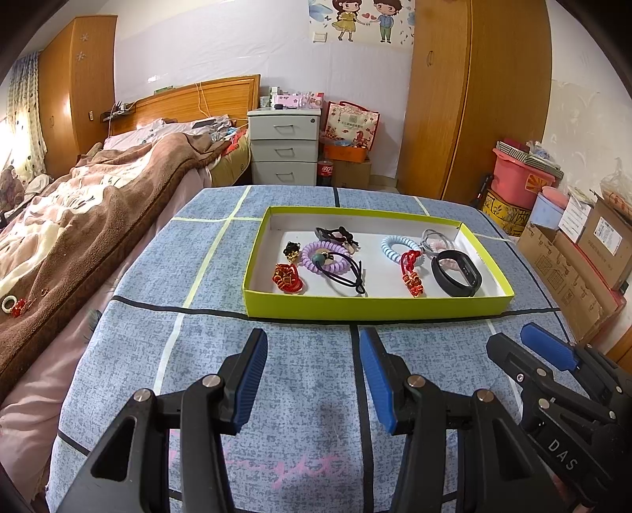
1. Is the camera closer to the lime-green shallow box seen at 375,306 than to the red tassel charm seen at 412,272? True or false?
True
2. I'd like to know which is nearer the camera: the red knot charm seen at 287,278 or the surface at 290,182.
The red knot charm seen at 287,278
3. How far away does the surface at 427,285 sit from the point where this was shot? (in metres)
0.246 metres
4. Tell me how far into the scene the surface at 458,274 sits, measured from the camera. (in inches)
10.3 inches
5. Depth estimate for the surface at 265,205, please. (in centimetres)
36.7 centimetres
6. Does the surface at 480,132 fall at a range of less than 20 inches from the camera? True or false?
False
